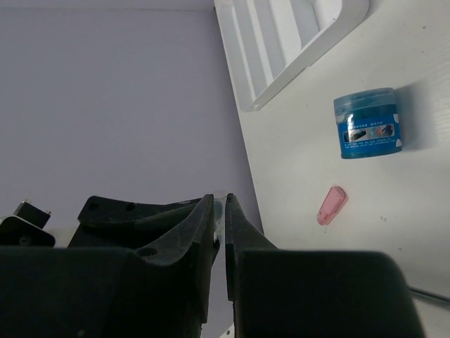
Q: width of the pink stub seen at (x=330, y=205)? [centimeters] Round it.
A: 3 centimeters
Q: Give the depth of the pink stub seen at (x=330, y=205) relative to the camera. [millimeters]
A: 435 millimeters
